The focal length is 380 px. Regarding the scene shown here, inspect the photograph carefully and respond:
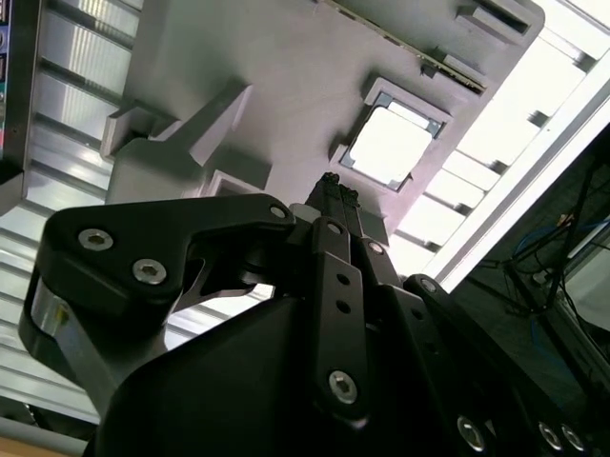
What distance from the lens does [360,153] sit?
0.820 ft

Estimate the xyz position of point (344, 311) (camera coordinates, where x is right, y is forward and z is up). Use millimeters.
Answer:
(9, 85, -19)

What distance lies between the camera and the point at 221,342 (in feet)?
0.225

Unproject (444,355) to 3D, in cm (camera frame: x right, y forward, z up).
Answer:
(3.1, 8.2, -2.8)

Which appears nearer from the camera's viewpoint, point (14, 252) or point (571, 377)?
point (14, 252)

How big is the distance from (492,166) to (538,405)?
22.5 cm

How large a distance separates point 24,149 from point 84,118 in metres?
0.046

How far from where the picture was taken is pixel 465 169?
27.5 centimetres

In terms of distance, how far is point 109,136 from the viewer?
0.743ft

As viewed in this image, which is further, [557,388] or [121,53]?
[557,388]

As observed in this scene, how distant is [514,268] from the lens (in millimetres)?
1159

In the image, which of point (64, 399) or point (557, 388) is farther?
point (557, 388)

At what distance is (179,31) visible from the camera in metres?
0.230

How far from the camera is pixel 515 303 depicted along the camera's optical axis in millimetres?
1046

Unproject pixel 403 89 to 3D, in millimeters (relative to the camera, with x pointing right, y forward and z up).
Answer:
(62, 231, 84)

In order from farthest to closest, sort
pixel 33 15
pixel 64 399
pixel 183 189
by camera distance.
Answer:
pixel 64 399, pixel 33 15, pixel 183 189

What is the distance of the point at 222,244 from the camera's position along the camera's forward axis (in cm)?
9.8

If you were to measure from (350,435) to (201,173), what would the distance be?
0.104 m

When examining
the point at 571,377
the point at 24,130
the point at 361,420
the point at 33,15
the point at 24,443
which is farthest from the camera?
the point at 571,377

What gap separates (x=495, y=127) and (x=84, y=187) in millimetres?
310

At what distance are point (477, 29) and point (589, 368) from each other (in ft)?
3.225

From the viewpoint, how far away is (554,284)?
99.8 centimetres

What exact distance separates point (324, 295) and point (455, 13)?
0.692 ft
